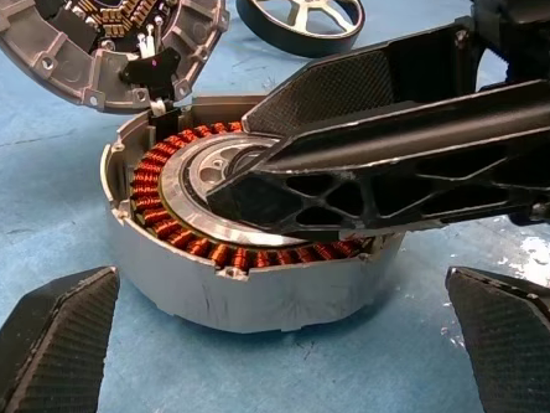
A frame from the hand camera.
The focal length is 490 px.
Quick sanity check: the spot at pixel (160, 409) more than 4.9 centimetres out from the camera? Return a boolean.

true

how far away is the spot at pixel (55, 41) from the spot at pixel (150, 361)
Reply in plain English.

Roughly 10.0 centimetres.

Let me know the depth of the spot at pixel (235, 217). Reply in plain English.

Depth: 12.6 centimetres.

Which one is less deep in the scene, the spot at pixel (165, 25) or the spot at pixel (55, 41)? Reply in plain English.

That would be the spot at pixel (55, 41).

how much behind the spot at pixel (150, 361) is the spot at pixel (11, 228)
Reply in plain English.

It's 3.3 centimetres farther away.

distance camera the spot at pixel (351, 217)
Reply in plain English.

Maybe 10.9 centimetres.

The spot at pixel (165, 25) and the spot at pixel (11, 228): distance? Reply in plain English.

My estimate is 9.0 centimetres.

